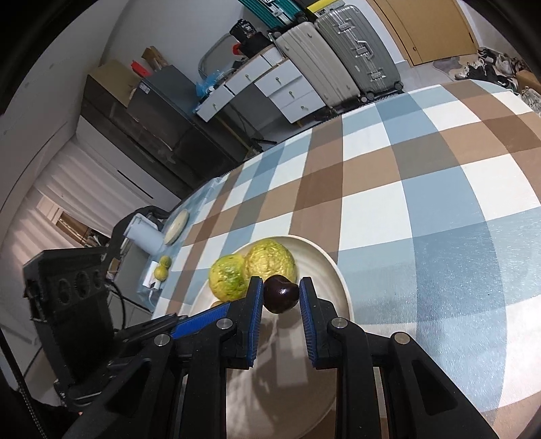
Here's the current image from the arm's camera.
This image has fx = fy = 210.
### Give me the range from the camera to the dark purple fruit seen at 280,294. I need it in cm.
12.7

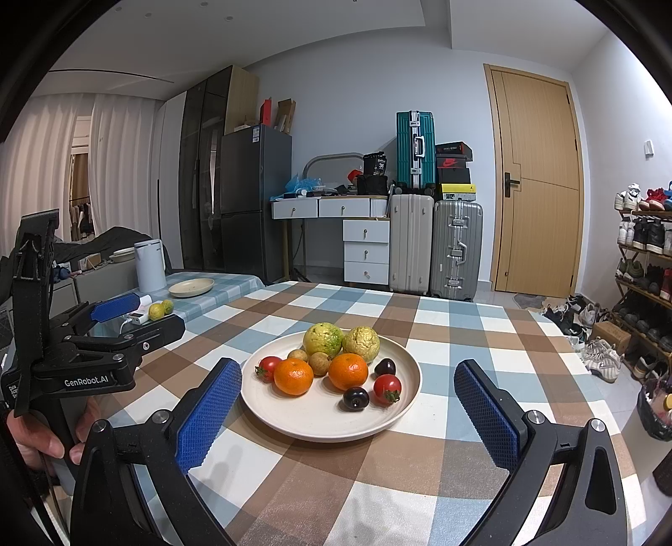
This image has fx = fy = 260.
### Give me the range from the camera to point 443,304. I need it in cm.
53.6

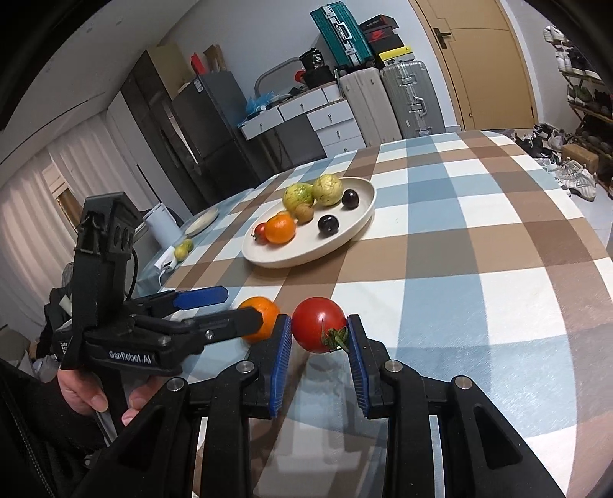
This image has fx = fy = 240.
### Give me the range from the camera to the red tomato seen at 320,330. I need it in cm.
11.1

